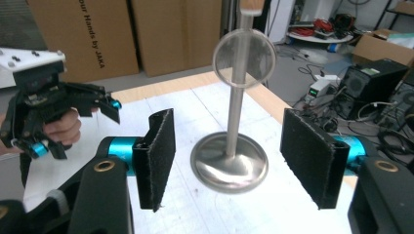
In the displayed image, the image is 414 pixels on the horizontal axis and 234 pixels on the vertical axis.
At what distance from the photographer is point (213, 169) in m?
0.384

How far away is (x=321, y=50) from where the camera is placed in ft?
8.384

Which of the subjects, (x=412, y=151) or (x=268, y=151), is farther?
(x=412, y=151)

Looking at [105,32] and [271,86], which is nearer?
[105,32]

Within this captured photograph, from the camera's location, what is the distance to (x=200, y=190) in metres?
0.358

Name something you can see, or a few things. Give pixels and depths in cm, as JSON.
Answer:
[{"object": "strainer", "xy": [244, 58], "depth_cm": 26.9}]

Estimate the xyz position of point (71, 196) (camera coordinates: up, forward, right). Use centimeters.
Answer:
(-2.5, 6.5, -4.2)

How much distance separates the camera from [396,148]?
1.231 m

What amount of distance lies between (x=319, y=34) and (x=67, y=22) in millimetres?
2563

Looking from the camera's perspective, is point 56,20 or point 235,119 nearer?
point 235,119

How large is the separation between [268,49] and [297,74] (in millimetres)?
2039

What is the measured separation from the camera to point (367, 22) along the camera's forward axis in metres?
2.765

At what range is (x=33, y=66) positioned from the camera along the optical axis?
268mm

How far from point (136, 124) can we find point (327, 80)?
1.682 m

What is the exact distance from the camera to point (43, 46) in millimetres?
2198

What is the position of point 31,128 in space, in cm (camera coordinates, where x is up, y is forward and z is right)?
(-1.4, 25.4, -21.1)

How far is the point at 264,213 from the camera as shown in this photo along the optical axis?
0.329 meters

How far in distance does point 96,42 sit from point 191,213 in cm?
172.2
